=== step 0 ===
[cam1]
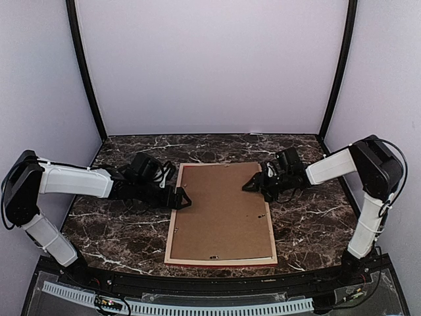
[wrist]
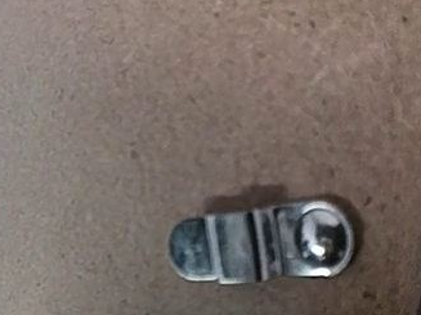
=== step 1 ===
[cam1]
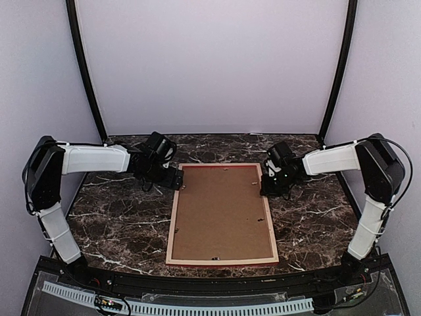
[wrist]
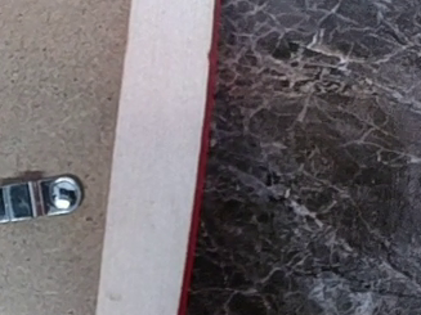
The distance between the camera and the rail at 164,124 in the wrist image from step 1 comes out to 8.8 centimeters.
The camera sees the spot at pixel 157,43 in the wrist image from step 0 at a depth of 7.7 centimeters.
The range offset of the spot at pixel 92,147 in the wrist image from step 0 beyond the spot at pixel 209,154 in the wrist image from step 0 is 2.1 centimeters.
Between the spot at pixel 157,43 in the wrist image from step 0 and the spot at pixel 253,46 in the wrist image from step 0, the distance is 2.1 centimeters.
